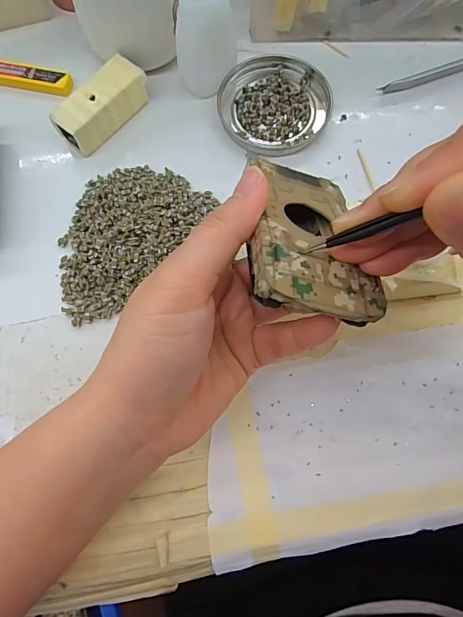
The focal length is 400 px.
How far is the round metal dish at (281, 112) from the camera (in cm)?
28.7
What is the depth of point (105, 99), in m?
0.262
